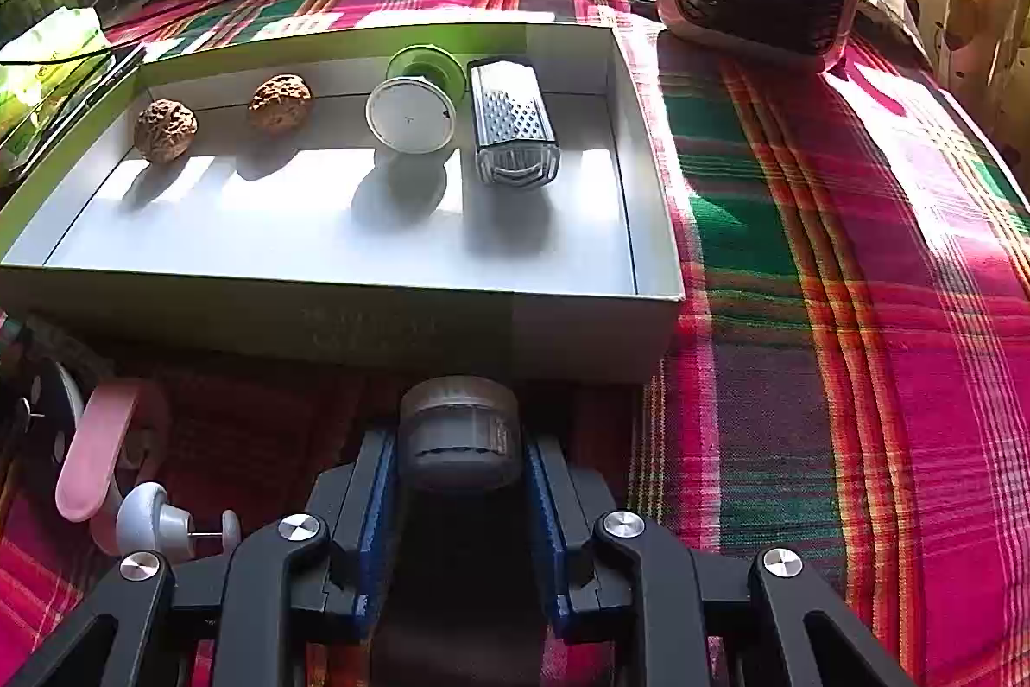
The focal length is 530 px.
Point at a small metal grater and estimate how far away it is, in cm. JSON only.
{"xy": [514, 132], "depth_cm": 17.0}
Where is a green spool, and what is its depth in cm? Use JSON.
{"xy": [412, 115], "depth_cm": 18.8}
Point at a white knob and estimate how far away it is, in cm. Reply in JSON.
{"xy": [147, 517], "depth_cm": 9.7}
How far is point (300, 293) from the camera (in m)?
0.119
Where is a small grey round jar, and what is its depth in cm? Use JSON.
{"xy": [459, 435], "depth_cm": 10.5}
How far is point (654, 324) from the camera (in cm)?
11.4
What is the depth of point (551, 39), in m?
0.205
